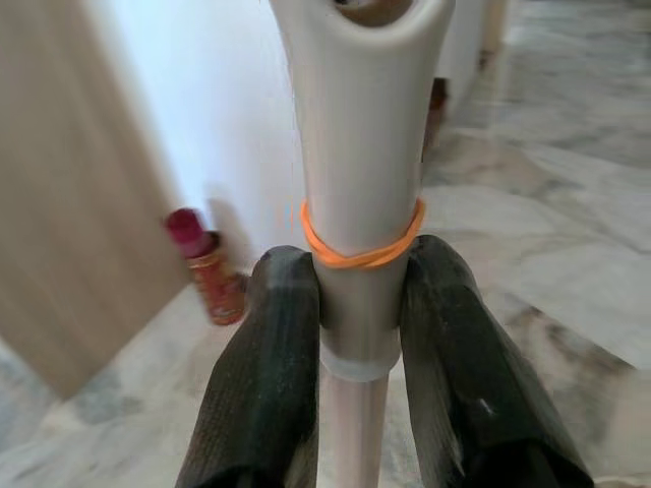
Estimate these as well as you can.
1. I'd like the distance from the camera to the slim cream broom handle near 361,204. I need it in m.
0.068m
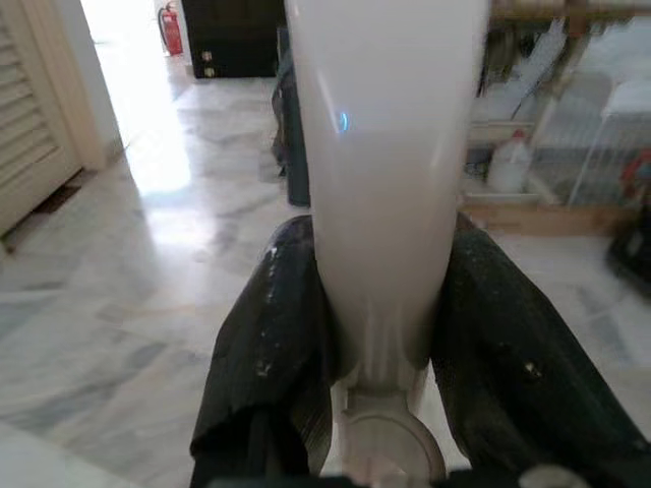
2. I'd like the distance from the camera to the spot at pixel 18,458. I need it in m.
0.833m
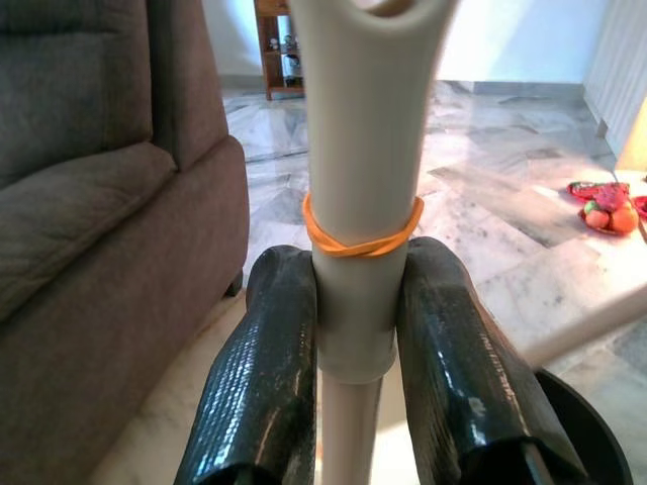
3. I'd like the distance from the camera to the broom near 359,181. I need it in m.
0.067m
